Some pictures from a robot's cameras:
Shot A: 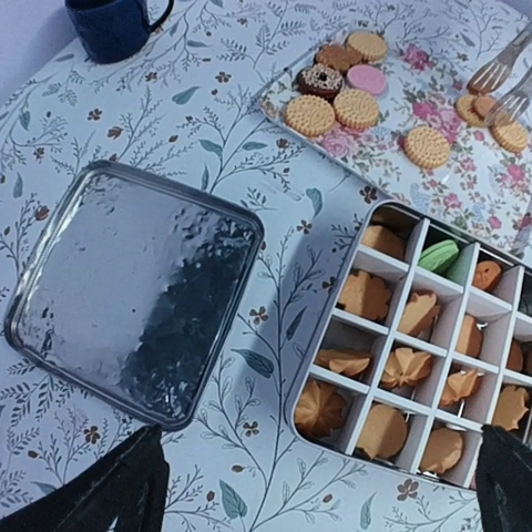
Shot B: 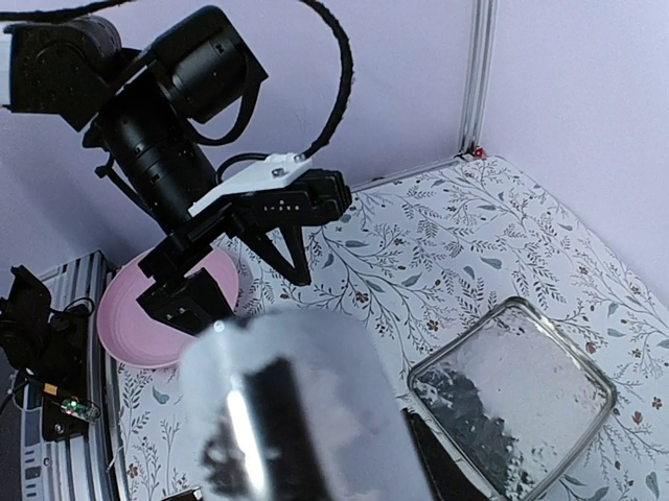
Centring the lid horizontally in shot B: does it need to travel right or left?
Left.
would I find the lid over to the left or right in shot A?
Left.
